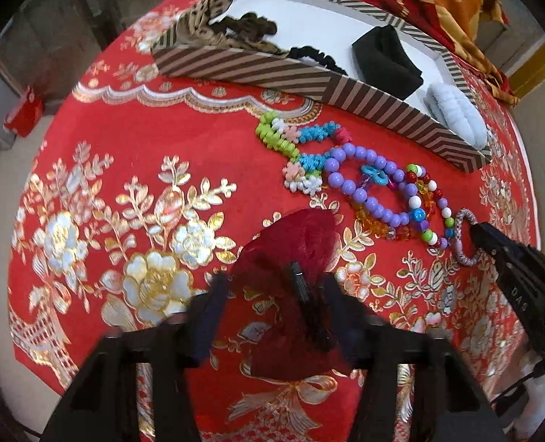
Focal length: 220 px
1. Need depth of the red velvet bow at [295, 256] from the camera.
11.2 centimeters
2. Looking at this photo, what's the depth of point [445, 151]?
15.3 centimeters
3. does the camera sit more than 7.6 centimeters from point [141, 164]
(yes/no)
yes
